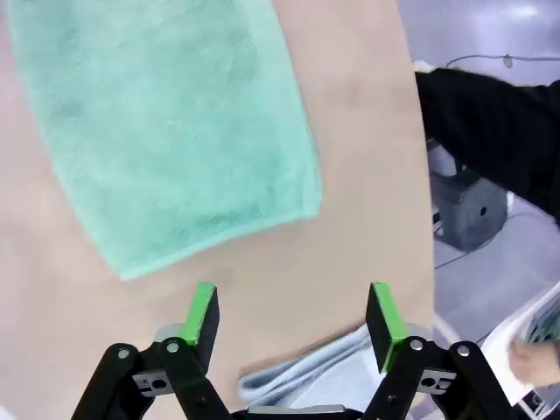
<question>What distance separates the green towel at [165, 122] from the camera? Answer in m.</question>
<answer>~0.192 m.</answer>
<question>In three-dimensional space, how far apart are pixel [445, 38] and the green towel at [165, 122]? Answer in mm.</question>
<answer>~1396 mm.</answer>
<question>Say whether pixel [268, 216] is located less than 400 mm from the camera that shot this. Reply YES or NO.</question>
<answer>YES.</answer>
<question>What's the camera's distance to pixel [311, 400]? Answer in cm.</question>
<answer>~30.8 cm.</answer>
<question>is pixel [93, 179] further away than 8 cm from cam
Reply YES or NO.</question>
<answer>YES.</answer>
